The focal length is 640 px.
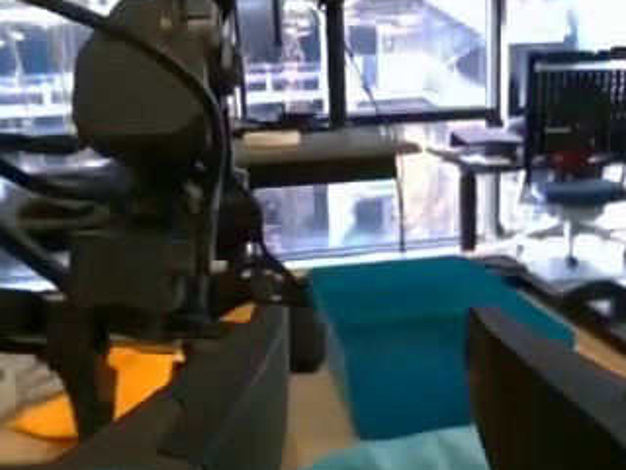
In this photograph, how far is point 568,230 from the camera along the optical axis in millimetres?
3632

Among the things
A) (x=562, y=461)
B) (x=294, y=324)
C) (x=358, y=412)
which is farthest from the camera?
(x=358, y=412)

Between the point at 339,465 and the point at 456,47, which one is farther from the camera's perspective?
the point at 456,47

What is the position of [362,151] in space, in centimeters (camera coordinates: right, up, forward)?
(9.2, 15.3, 116.8)

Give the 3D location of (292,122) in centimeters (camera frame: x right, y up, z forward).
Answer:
(-4.6, 25.9, 146.1)

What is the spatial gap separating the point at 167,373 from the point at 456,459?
0.25m

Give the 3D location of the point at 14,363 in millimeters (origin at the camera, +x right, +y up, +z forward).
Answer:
(-272, -117, 585)

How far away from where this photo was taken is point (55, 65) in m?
3.08

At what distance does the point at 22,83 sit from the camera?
309.3 cm

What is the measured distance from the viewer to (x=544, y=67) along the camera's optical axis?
2.32 m

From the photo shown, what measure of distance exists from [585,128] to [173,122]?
238.7cm

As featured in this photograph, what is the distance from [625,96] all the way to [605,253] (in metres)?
1.51

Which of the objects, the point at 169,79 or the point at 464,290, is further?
the point at 464,290

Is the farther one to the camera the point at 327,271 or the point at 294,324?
the point at 327,271

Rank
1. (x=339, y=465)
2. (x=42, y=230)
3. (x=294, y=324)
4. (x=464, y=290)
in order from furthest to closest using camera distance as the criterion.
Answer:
(x=42, y=230) > (x=464, y=290) > (x=339, y=465) > (x=294, y=324)

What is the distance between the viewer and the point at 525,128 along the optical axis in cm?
238.1

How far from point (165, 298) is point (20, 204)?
2.820ft

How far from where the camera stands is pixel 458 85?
3519 millimetres

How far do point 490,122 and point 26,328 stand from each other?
351.6 centimetres

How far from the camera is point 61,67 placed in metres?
3.09

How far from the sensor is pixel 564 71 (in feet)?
7.62

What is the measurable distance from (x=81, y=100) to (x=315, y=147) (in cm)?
92.4

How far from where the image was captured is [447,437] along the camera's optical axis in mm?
424
